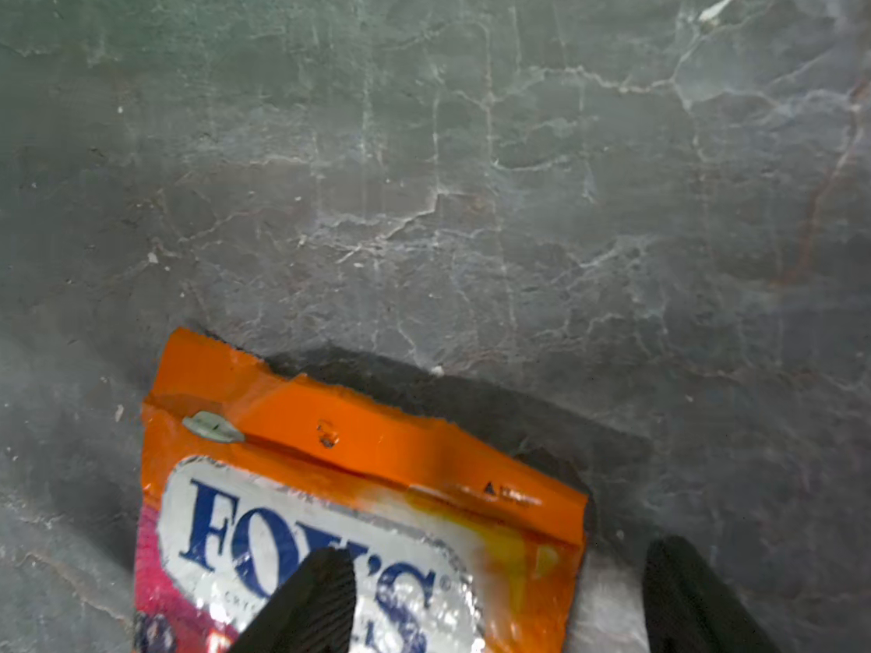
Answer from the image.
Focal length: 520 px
**Operator check: the orange candy pack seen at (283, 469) left or right of TCP?**
Left.

**Along the line the hand is pointing, how far ahead of the fingertips does the orange candy pack lie, in metres?**
Around 0.029 m.

